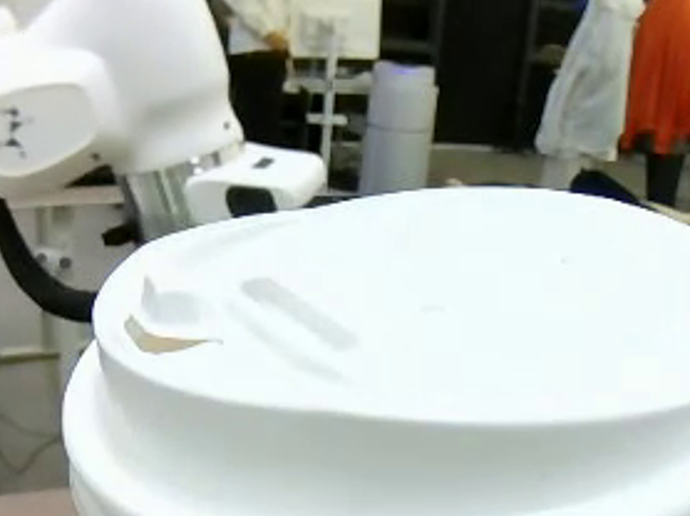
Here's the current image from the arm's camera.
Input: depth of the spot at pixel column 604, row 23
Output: 3.533 m.
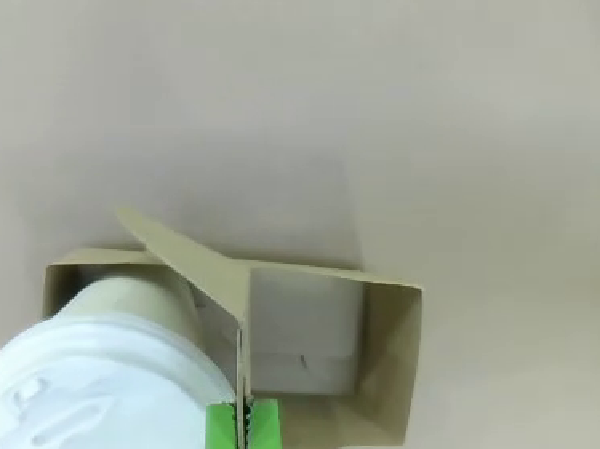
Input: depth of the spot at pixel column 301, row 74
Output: 0.354 m.
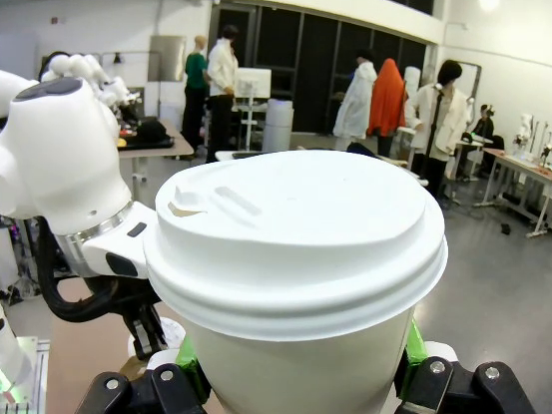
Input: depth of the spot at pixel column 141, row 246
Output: 0.295 m.
